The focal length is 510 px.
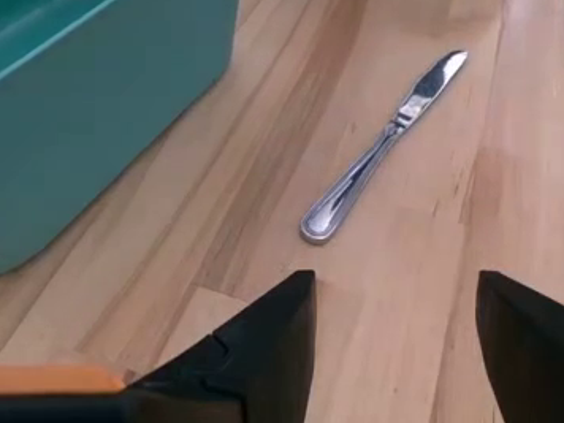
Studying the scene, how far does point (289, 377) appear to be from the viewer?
3.24 inches

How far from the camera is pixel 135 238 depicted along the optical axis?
0.291 meters

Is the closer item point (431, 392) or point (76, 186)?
point (431, 392)

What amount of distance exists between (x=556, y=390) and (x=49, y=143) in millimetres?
225

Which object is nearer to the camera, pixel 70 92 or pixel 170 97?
pixel 70 92

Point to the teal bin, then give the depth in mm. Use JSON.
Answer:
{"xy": [16, 78], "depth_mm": 198}

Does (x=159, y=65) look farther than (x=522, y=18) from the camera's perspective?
No

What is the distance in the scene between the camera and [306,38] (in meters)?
0.395

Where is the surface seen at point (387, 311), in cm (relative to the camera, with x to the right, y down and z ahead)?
(5.6, 5.3, 26.8)

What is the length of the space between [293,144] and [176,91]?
0.255ft

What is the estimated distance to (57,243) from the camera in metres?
0.288

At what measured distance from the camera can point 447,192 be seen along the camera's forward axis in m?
0.315

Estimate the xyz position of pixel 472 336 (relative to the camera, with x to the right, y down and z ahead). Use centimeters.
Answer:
(10.1, 6.6, 26.0)

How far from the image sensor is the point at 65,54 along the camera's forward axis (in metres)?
0.213

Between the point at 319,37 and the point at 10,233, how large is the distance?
0.838 ft

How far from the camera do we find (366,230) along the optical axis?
297 mm

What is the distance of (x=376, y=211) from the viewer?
30.5cm

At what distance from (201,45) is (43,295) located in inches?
6.36
